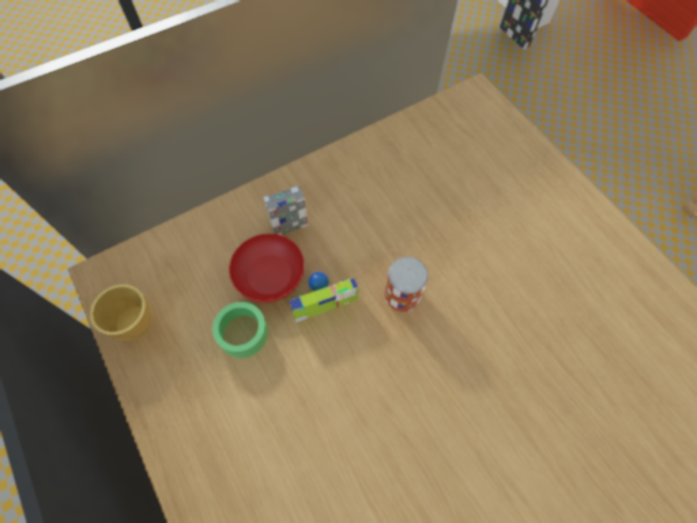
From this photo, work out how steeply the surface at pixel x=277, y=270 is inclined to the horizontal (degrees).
0 degrees
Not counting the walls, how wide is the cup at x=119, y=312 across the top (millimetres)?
90 millimeters
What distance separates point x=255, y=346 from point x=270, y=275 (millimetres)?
164 millimeters
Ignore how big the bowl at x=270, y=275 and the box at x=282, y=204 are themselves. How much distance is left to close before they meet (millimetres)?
17 millimeters
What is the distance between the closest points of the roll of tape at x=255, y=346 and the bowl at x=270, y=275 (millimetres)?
10 millimeters
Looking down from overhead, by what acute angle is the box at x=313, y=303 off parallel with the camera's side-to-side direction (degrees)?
21 degrees
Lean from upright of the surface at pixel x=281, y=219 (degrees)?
0 degrees
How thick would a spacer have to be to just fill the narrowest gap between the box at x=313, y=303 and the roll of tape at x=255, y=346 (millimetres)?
56 millimeters
